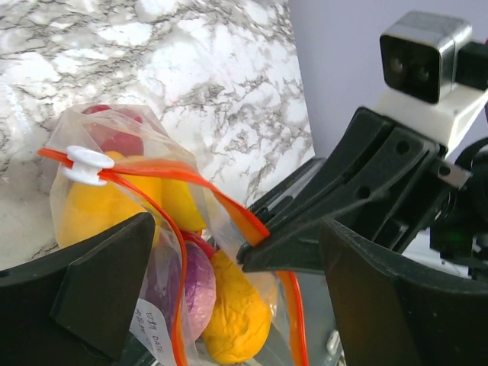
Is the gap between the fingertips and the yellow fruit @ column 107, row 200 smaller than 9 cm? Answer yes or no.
no
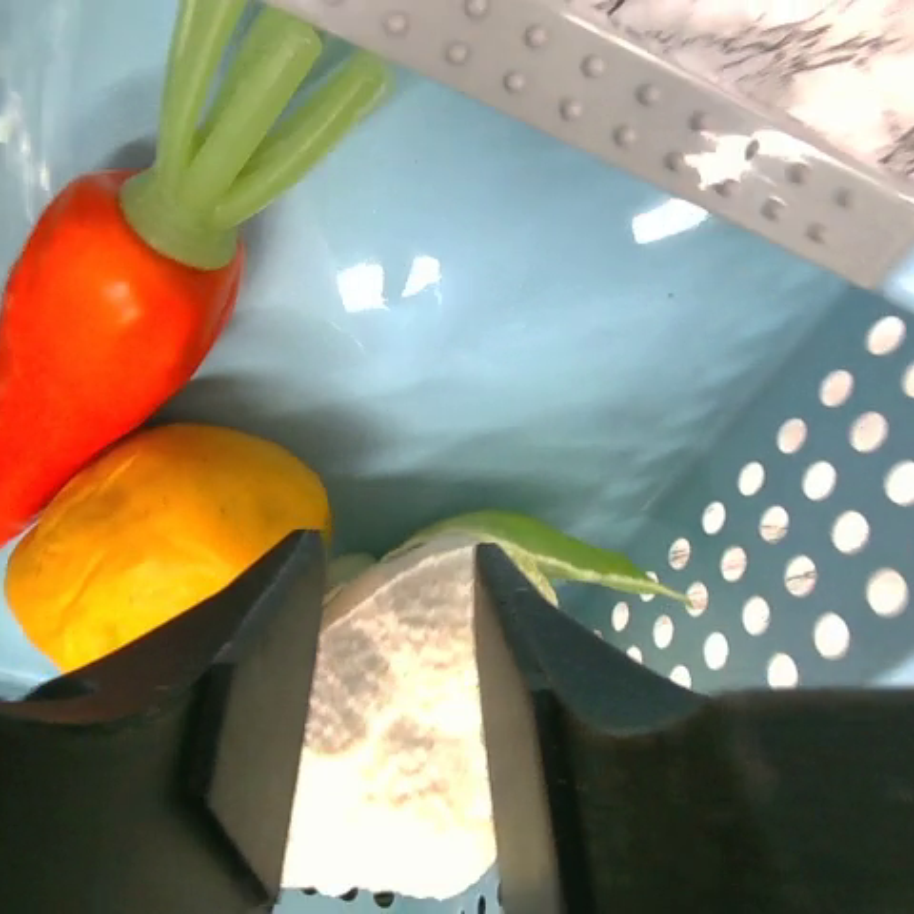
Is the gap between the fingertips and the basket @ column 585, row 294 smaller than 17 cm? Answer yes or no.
yes
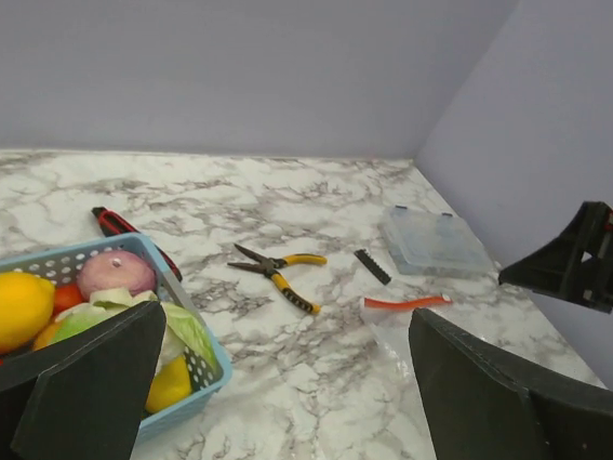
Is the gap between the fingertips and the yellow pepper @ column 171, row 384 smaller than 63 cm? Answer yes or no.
yes
